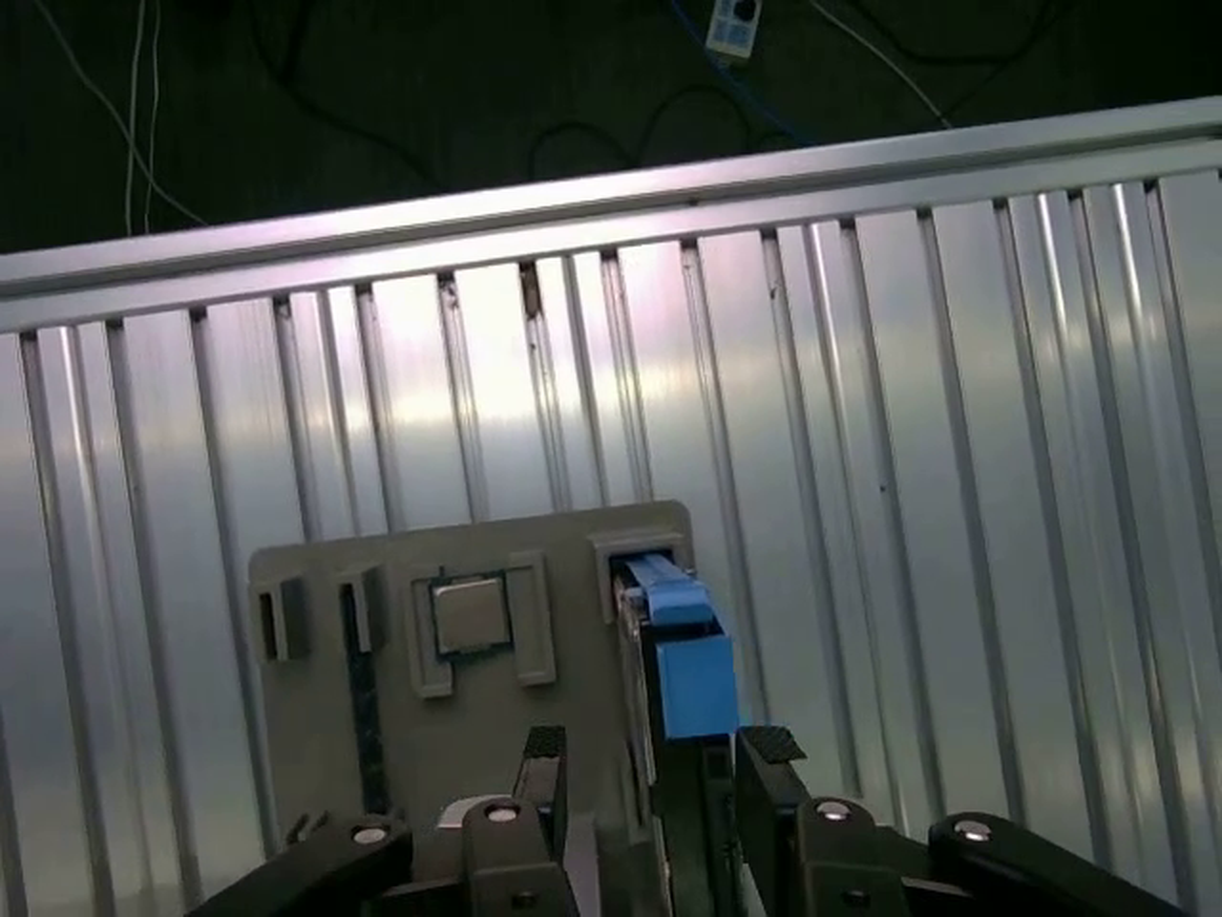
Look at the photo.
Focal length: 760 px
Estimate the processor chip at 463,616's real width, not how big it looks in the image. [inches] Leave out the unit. 1.2
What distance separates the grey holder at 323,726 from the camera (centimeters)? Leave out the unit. 35.1
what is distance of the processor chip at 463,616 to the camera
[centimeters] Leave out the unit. 34.5
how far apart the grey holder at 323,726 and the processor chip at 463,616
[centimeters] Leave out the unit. 8.5
